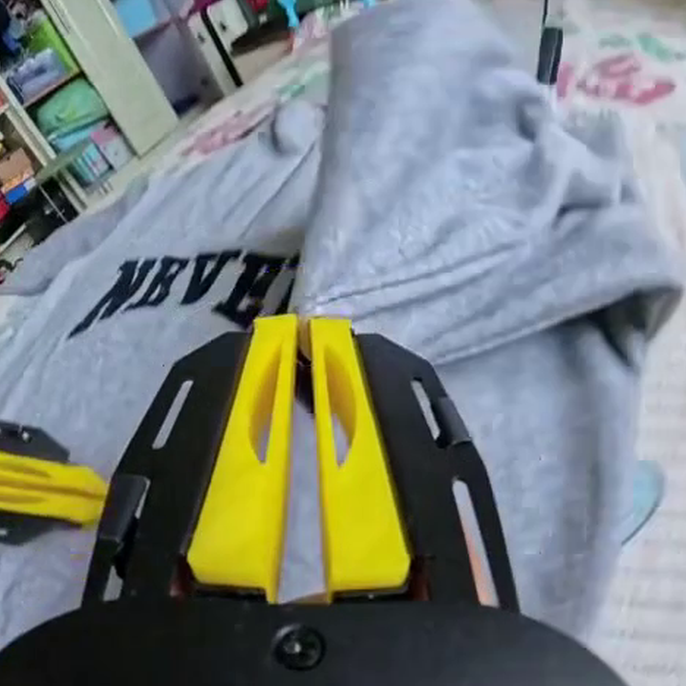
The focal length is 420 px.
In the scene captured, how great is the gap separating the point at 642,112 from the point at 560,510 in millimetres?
574

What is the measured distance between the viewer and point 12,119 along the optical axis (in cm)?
205.9

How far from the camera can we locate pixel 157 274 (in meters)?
0.480

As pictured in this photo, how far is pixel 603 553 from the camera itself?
0.184m

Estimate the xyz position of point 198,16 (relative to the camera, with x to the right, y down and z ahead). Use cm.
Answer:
(-90.6, -216.0, 213.9)

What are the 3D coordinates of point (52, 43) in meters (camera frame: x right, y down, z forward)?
(-2.076, -2.204, 2.079)

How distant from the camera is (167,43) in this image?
287.3 centimetres

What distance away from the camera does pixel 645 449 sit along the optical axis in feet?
0.733

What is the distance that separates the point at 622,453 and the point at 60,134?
11.635 feet

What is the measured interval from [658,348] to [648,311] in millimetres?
41

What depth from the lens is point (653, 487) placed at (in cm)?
20.8

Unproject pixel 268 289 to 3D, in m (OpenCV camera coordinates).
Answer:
(-0.069, -0.050, 0.382)

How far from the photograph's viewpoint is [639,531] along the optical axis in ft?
0.643

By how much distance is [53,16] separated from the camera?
1.958m

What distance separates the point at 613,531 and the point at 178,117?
12.819ft

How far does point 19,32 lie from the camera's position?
6.274 ft
